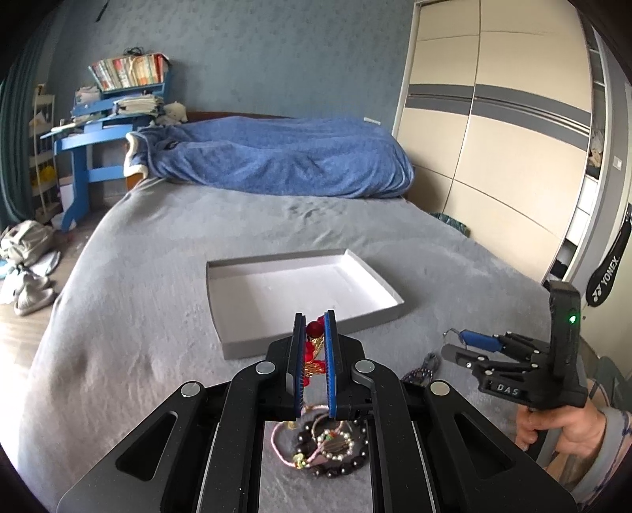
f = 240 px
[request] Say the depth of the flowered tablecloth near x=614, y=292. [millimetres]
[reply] I'd need a view that shows the flowered tablecloth, and this one doesn't.
[request] grey bedspread visible? (Y/N)
[reply] Y.
[request] Range to the surface at x=427, y=125 (millimetres)?
[reply] 1594 mm.
